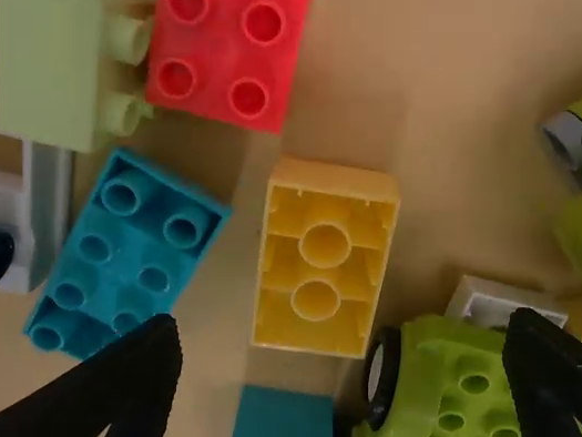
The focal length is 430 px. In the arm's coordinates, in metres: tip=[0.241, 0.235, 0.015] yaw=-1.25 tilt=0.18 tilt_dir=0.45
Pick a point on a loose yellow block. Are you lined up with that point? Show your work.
Loose yellow block: at (324, 257)
Going straight down, the gripper lands at: (345, 284)
Gap right in the image ≈ -0.005 m
Gap up in the image ≈ 0.009 m
Image right, in the arm's axes = (cos(yaw), sin(yaw)) = (cos(-1.25), sin(-1.25)) = (0.315, -0.949)
Image up, in the arm's axes = (-sin(yaw), cos(yaw)) = (0.949, 0.315)
Move = gap right · image right + gap up · image up = -0.005 · (0.315, -0.949) + 0.009 · (0.949, 0.315) = (0.007, 0.008) m
Target = tip + move = (0.241, 0.235) + (0.007, 0.008) = (0.248, 0.243) m
Length of the move = √(0.007² + 0.008²) = 0.011 m
Lined up (within 0.02 m)? 0.011 < 0.02, so yes
